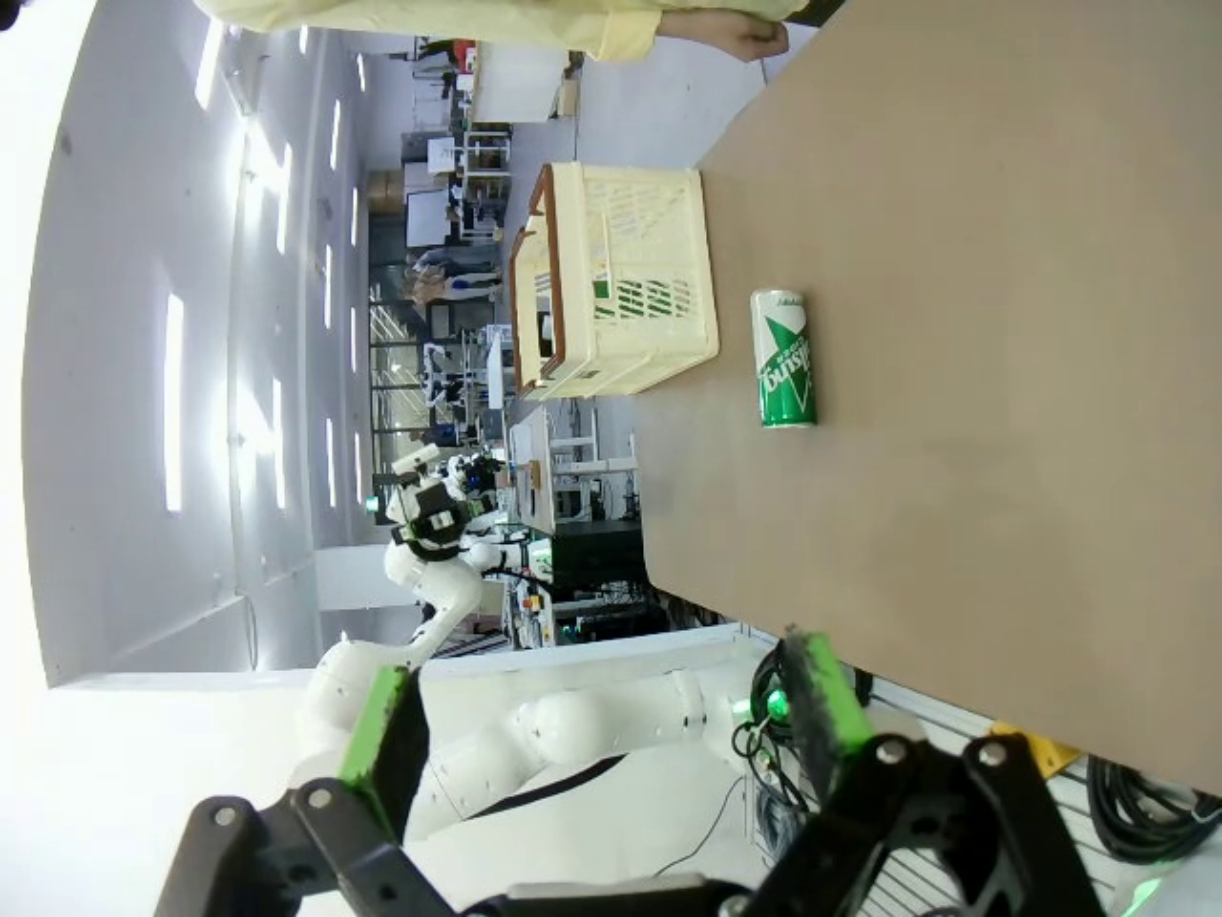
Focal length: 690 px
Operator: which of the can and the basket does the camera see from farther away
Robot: basket
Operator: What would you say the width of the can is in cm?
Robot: 5.3
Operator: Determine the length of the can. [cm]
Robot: 12.6
